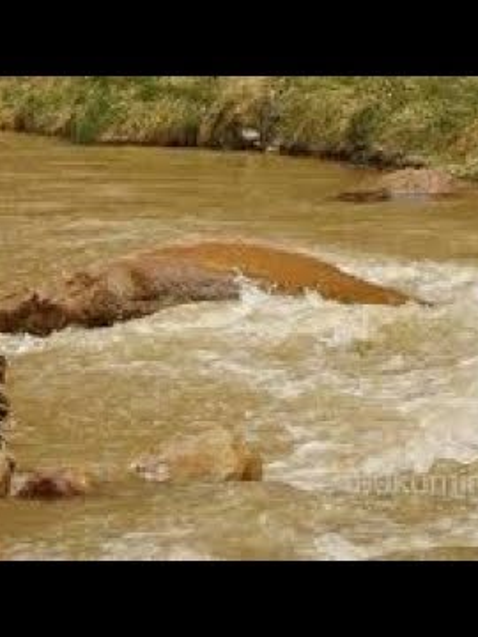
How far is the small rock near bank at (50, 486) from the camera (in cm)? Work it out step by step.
Opposite edges: (11, 485), (89, 483)
Actual span ≈ 34.5 cm
Span in pixels = √((89 - 11)² + (485 - 483)²) = 78 px
Focal length ≈ 1510 px
Depth = focal length · actual span / span in pixels = 1510 · 34.5 / 78 = 667.9 cm
